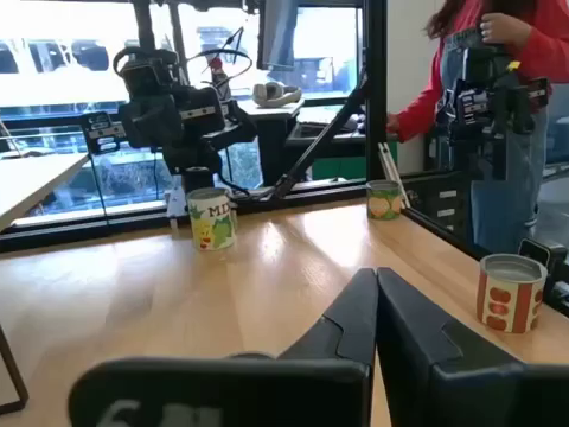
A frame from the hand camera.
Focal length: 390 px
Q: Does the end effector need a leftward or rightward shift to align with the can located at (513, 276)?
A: Right.
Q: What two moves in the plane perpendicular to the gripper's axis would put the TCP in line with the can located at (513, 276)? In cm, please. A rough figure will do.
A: 17 centimetres right, 14 centimetres down.
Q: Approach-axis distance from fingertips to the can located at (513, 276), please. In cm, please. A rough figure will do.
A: 25 centimetres.
